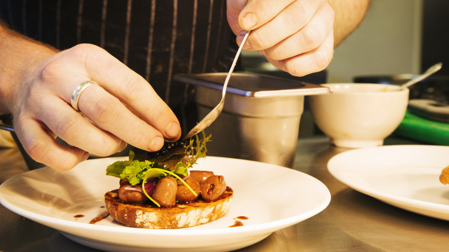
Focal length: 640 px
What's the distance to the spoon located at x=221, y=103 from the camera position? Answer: Roughly 62.8 cm.
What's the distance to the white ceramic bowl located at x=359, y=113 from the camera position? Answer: Roughly 87.6 cm.
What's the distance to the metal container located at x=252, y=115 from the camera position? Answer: Roughly 73.2 cm.
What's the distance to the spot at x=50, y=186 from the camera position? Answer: Roughly 66.4 cm.
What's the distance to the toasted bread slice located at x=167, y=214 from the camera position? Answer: Roughly 59.9 cm.
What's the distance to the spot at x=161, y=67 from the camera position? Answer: Roughly 98.4 cm.
